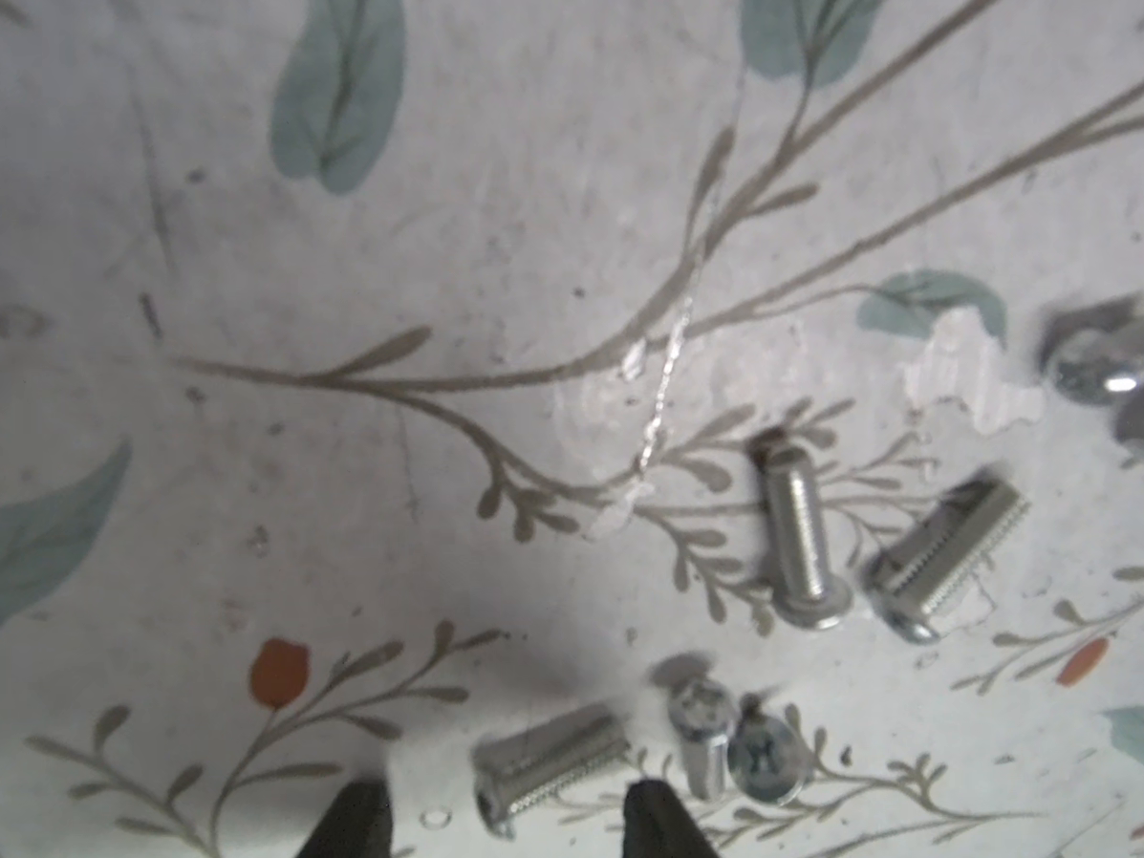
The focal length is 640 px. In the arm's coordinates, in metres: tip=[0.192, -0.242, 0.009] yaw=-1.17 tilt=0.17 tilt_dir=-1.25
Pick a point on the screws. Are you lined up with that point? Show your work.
Screws: pixel (553, 763)
Going straight down, the gripper lands at: (517, 799)
Gap right in the image ≈ 0.005 m
Gap up in the image ≈ 0.004 m
Image right, in the arm's axes = (cos(yaw), sin(yaw)) = (cos(-1.17), sin(-1.17)) = (0.390, -0.921)
Image up, in the arm's axes = (-sin(yaw), cos(yaw)) = (0.921, 0.390)
Move = gap right × image right + gap up × image up = 0.005 × (0.390, -0.921) + 0.004 × (0.921, 0.390) = (0.006, -0.003) m
Goal = tip + move = (0.192, -0.242) + (0.006, -0.003) = (0.198, -0.245) m
Distance to move = √(0.006² + (-0.003)²) = 0.007 m
Lined up (within 0.02 m)? 0.007 < 0.02, so yes
